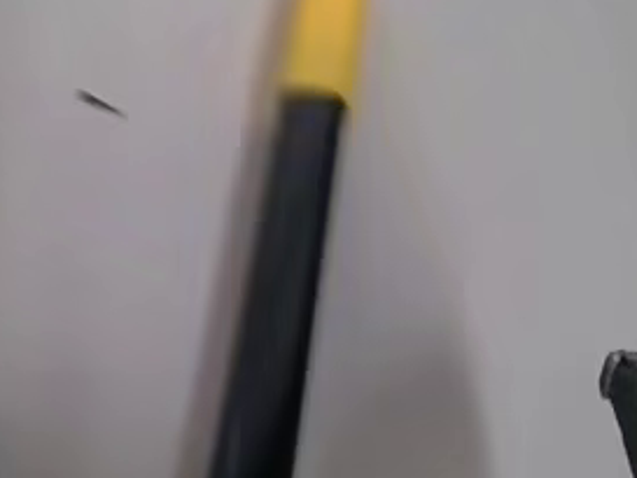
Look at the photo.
1. Taking depth into account, what's the distance between pixel (234, 402) and pixel (106, 136), in cm? Use a full sentence.
Measured point to point, pixel (234, 402) and pixel (106, 136) are 4.3 cm apart.
2. Say the depth of pixel (227, 220). Report lengths in cm. Use a full sentence.
Pixel (227, 220) has a depth from the camera of 12.9 cm.
3. Pixel (278, 22) or pixel (106, 136), which one's closer? Use a full sentence.
Between pixel (106, 136) and pixel (278, 22), the lens is nearest to pixel (106, 136).
4. Hey, which is nearer the camera, pixel (218, 106) or pixel (234, 402)? Use a full sentence.
Of pixel (234, 402) and pixel (218, 106), the one nearer the lens is pixel (234, 402).
5. Work out how far pixel (15, 269) is from the camera's viewpoint. Report lengths in cm. Use a full sentence.
From the viewpoint of this photo, pixel (15, 269) is 11.4 cm away.
6. what is distance of pixel (269, 176) to the camera
Report lengths in cm. Use a full sentence.
The distance from the camera to pixel (269, 176) is 12.9 cm.
